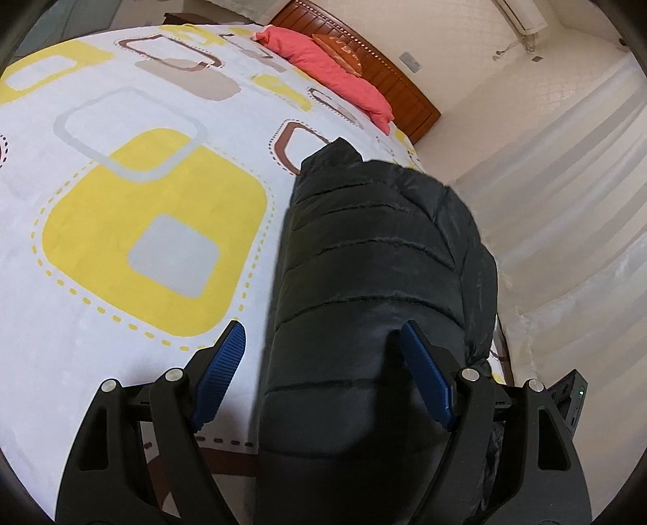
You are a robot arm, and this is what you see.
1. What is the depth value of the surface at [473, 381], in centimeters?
6.4 cm
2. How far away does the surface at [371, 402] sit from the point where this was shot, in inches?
4.0 in
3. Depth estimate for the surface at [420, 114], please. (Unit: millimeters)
1469 mm
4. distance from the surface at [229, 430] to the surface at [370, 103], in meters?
1.313 m
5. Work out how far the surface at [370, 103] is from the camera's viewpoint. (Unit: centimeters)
104.9 cm
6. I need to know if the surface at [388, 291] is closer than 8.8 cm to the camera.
No
